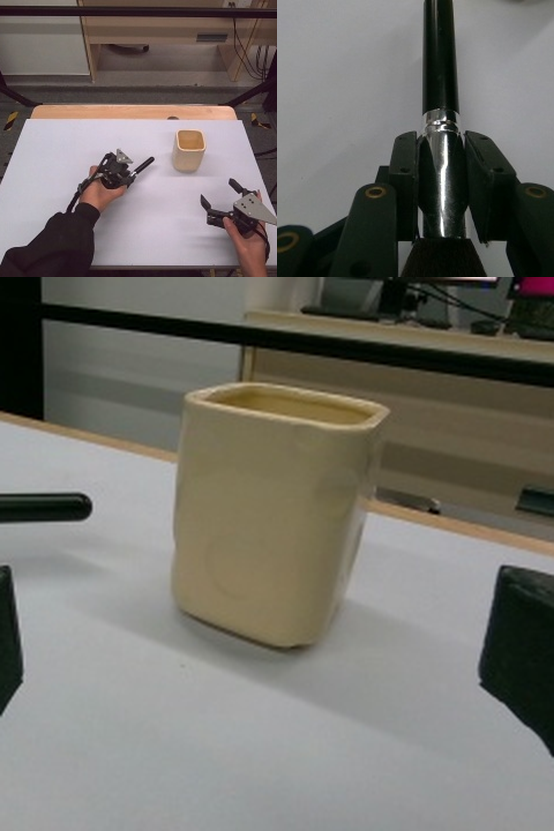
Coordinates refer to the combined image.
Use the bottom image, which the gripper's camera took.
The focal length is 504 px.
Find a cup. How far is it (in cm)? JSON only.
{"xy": [277, 513], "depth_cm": 20.5}
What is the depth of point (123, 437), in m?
1.763
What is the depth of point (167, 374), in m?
1.596
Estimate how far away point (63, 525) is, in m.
0.347
